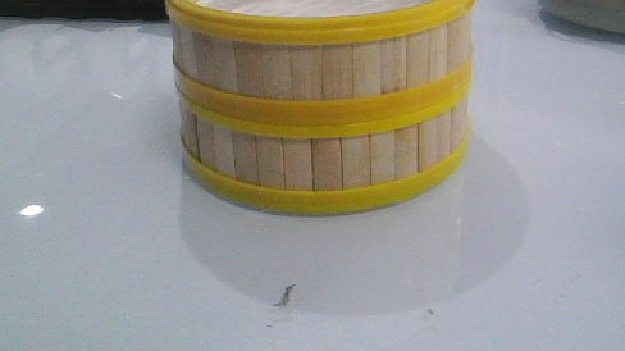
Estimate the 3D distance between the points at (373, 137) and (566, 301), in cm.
14.3
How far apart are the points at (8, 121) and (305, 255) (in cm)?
31.9
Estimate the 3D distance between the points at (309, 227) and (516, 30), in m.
0.44
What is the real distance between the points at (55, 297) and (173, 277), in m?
0.06
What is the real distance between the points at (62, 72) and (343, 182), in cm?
38.5
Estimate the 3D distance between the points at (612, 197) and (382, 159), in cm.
16.0
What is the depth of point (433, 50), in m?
0.39
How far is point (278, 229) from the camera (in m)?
0.39
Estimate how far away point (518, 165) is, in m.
0.46
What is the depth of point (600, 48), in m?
0.69
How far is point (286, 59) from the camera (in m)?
0.36
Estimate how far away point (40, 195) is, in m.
0.43
